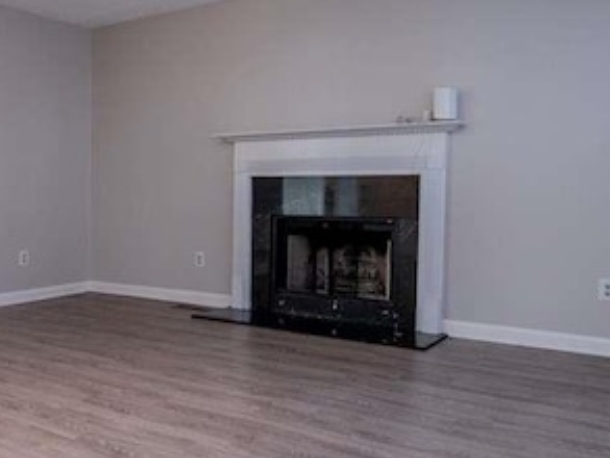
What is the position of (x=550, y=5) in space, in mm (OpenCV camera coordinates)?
(1391, -1301, 3727)

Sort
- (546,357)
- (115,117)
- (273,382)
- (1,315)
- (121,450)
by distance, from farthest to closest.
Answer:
(115,117) → (1,315) → (546,357) → (273,382) → (121,450)

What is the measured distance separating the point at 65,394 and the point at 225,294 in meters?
2.27

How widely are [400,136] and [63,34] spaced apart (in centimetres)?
315

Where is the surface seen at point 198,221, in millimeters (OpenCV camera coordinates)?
(-891, -63, 4937)

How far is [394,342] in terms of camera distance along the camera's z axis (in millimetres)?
3764

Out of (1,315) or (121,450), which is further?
(1,315)

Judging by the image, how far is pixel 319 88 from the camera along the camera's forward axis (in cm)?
445

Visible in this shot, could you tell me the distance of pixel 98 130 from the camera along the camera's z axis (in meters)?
5.40

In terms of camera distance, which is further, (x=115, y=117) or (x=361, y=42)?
(x=115, y=117)

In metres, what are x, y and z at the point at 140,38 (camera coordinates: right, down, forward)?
(-1.46, -1.67, 5.17)

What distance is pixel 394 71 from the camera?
13.7ft

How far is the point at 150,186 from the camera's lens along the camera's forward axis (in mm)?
5168

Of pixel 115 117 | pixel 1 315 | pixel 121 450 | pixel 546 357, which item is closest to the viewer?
pixel 121 450

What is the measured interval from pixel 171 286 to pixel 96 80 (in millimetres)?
2043

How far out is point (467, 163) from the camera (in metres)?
3.97

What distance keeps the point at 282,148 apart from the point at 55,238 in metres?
2.23

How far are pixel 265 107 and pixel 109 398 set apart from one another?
8.91 ft

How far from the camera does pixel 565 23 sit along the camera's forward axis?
12.1ft

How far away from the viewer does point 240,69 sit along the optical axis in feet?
15.6

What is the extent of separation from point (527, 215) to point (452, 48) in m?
1.14

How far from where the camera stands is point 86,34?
17.6 ft

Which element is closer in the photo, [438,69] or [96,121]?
[438,69]
